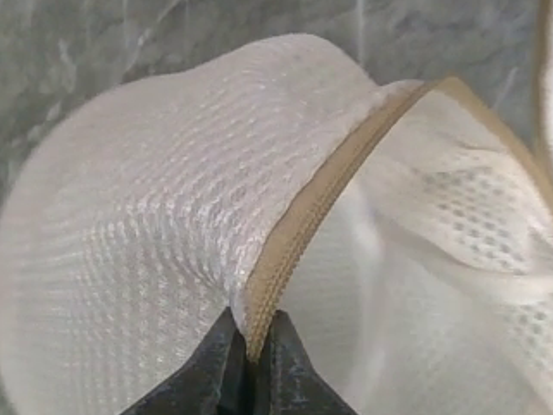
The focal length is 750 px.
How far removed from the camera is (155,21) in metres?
0.309

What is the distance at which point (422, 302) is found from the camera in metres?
0.207

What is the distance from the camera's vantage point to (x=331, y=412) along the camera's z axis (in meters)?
0.090

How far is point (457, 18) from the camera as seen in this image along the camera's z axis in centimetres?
35.8

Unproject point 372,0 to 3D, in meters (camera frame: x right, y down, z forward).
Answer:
(0.044, -0.094, 0.343)

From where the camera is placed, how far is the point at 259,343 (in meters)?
0.119

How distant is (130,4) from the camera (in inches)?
12.07

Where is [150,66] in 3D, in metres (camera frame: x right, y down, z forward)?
(-0.051, -0.057, 0.307)

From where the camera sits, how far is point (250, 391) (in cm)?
10.0

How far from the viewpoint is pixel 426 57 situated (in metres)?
0.350

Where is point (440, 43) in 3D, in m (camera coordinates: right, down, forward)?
(0.078, -0.077, 0.353)

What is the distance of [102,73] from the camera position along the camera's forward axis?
30.0 cm
